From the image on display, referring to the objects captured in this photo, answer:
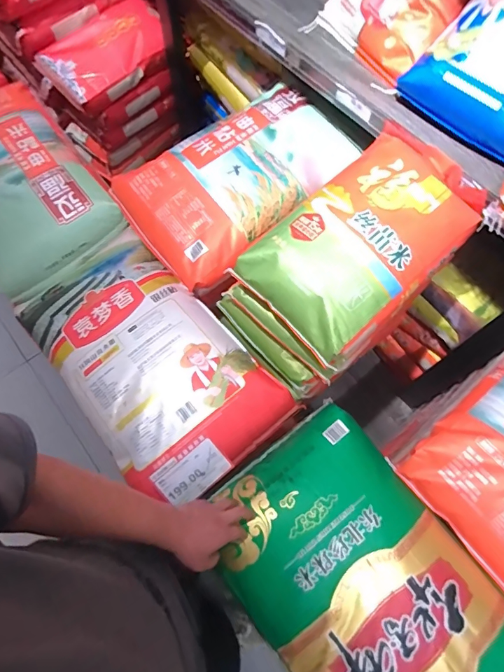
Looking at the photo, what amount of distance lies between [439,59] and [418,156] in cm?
15.6

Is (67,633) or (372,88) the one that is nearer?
(67,633)

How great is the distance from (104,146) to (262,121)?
0.755 metres

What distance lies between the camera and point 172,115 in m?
1.520

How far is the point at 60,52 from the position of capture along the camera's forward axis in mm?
1301

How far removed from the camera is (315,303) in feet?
2.357

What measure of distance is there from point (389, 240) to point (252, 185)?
0.362 metres

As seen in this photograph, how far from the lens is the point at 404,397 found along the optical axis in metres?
1.445

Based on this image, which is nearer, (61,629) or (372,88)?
(61,629)

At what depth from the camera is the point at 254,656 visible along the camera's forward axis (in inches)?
47.64

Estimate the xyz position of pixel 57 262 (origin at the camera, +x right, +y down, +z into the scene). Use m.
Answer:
(-0.487, -0.183, 1.023)

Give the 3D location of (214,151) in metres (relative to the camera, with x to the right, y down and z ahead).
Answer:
(-0.089, -0.441, 0.976)

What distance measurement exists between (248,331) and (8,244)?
64.8 cm

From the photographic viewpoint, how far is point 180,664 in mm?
466

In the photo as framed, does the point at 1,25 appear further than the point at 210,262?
Yes

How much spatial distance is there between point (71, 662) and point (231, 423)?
56.0 cm

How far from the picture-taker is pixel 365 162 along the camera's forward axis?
80.7 cm

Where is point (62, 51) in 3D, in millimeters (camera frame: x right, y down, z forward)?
(-605, -910, 1306)

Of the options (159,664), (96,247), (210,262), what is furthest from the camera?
(96,247)

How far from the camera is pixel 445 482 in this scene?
74.1cm

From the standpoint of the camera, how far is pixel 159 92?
1.412 metres

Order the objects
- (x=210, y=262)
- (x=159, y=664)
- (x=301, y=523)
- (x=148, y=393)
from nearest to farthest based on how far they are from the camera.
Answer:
(x=159, y=664) < (x=301, y=523) < (x=148, y=393) < (x=210, y=262)

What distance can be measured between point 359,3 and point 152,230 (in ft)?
2.119
